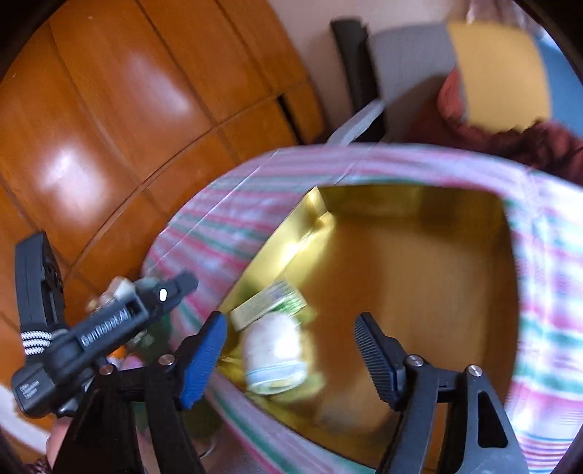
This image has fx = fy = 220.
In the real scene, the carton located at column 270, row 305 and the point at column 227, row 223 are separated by 29.3 centimetres, point to point.
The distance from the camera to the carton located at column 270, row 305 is 22.4 centimetres.
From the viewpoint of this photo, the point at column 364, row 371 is 16.9 centimetres away.
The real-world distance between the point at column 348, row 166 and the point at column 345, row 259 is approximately 24.5 centimetres.
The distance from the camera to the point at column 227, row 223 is 46.6 centimetres.
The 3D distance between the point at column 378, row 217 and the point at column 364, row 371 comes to 20.2 centimetres.
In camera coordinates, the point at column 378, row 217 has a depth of 28.7 centimetres.
